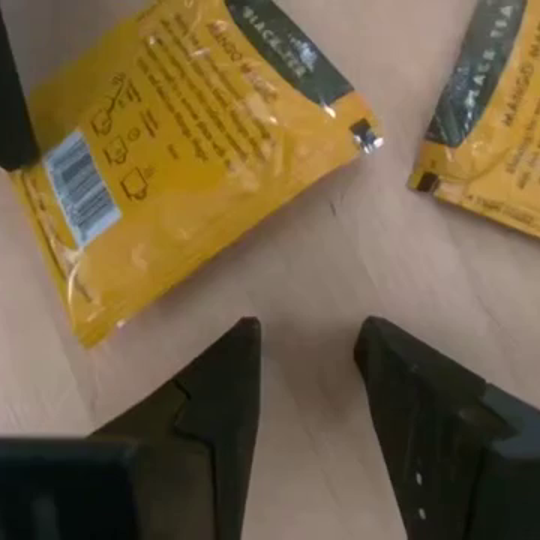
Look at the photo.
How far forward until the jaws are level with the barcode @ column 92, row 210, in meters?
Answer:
0.007 m
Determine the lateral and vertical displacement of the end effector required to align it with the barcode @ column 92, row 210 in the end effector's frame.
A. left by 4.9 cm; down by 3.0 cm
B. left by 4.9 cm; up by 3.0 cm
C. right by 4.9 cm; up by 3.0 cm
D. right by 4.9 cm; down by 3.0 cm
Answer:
B.
